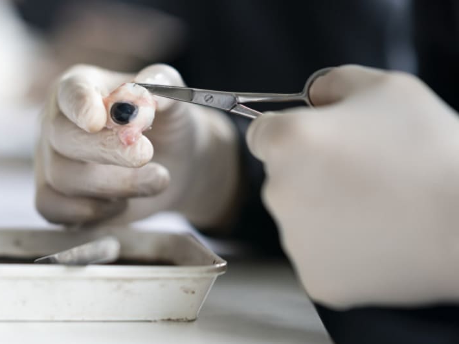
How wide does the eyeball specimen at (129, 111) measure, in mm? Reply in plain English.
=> The eyeball specimen at (129, 111) is roughly 27 mm across.
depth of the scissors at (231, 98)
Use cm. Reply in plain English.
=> The scissors at (231, 98) lies at roughly 62.0 cm from the camera.
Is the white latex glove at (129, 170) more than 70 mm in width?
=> Yes.
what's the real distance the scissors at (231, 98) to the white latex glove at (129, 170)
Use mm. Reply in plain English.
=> Measured in 3D, the distance from the scissors at (231, 98) to the white latex glove at (129, 170) is 117 mm.
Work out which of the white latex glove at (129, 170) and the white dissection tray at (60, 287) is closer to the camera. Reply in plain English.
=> In this photo, of the white latex glove at (129, 170) and the white dissection tray at (60, 287), the one closer to the camera is the white dissection tray.
